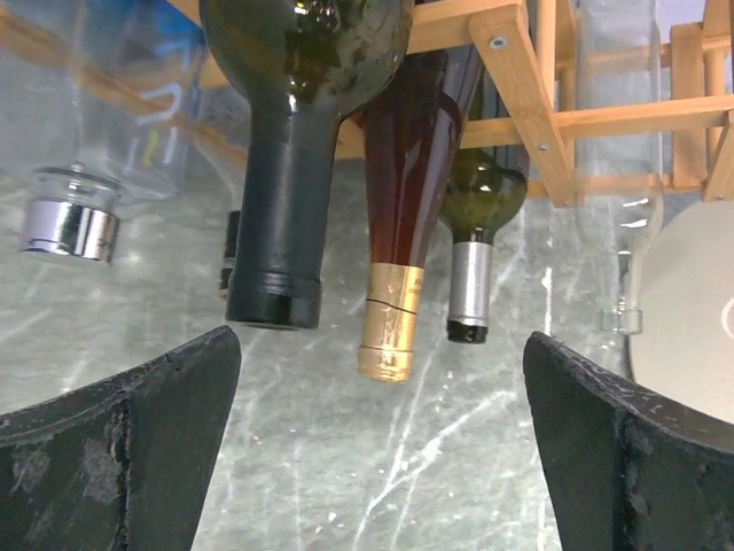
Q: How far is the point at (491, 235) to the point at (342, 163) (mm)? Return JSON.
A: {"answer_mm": 142}
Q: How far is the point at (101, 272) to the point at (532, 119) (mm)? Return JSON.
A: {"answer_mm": 294}
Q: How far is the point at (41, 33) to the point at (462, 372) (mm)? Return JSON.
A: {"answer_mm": 352}
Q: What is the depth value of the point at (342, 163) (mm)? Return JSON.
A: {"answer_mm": 413}
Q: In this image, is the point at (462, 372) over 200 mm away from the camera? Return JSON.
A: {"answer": true}
